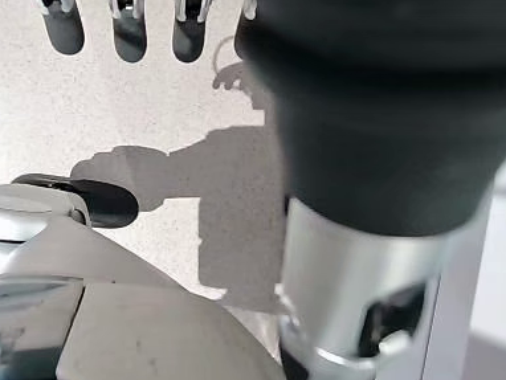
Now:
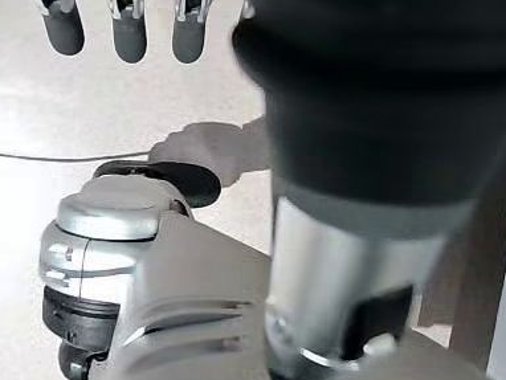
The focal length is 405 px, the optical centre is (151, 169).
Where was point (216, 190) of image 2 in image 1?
[133, 212]
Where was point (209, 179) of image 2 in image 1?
[127, 200]
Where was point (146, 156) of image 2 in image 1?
[67, 173]
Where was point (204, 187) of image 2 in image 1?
[121, 208]
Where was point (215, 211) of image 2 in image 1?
[130, 232]
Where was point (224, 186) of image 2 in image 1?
[143, 209]
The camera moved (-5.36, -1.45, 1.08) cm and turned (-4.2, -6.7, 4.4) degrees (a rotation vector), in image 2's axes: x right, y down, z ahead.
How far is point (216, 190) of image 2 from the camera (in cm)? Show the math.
In image 1: (133, 212)
Lens distortion: small
Without the rotation = (133, 212) rotated by (4.2, 6.7, -4.4) degrees = (183, 182)
Parallax in x = 183 - 216 = -33 px
Pixels from centre = 183 - 151 = 32 px
Depth = (focal length * move right - pixels from centre * move ahead) / parallax = (405 * (-5.36) - 32 * 1.08) / (-33) = (-2170.8 - 34.56) / (-33) = -2205.36 / (-33) = 66.8 cm
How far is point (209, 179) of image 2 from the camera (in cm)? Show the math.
In image 1: (127, 200)
Lens distortion: small
Without the rotation = (127, 200) rotated by (4.2, 6.7, -4.4) degrees = (176, 170)
Parallax in x = 176 - 209 = -33 px
Pixels from centre = 176 - 151 = 25 px
Depth = (focal length * move right - pixels from centre * move ahead) / parallax = (405 * (-5.36) - 25 * 1.08) / (-33) = (-2170.8 - 27) / (-33) = -2197.8 / (-33) = 66.6 cm
